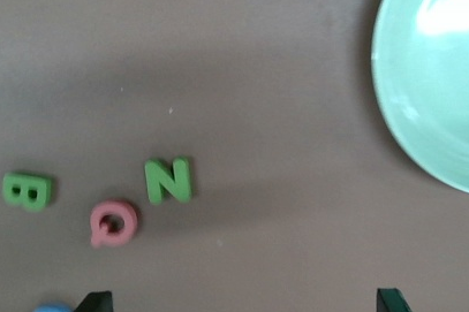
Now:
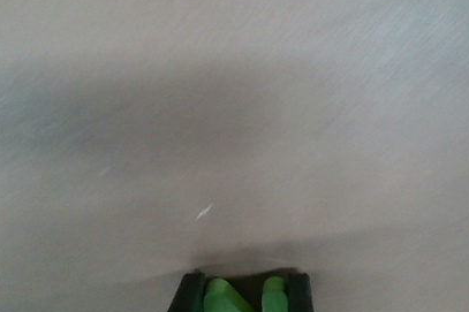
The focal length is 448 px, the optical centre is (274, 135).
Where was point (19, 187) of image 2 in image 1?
[80, 95]
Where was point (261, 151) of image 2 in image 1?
[198, 79]
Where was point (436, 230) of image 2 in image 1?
[289, 122]
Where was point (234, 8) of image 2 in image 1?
[184, 7]
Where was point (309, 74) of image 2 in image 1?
[222, 40]
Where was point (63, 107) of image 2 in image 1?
[101, 56]
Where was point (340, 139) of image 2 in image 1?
[238, 74]
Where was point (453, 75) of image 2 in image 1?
[296, 41]
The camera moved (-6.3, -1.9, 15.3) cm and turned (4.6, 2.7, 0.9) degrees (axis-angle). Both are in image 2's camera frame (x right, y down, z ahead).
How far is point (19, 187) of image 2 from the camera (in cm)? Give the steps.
Same point in image 1: (80, 95)
Lens distortion: small
With the camera's turn undone = (80, 95) rotated by (-4.6, -2.7, -0.9) degrees = (55, 134)
Disparity in y = 134 - 187 = -53 px
Pixels from centre = 134 - 135 = -1 px
Depth = (focal length * move down - pixels from centre * move ahead) / disparity = (448 * (-1.9) - (-1) * 15.3) / (-53) = (-851.2 - (-15.3)) / (-53) = -835.9 / (-53) = 15.8 cm
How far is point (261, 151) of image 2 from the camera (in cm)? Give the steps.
Same point in image 1: (198, 79)
Lens distortion: small
With the camera's turn undone = (198, 79) rotated by (-4.6, -2.7, -0.9) degrees = (176, 116)
Disparity in x = 176 - 261 = -85 px
Pixels from centre = 176 - 274 = -98 px
Depth = (focal length * move right - pixels from centre * move ahead) / disparity = (448 * (-6.3) - (-98) * 15.3) / (-85) = (-2822.4 - (-1499.4)) / (-85) = -1323 / (-85) = 15.6 cm
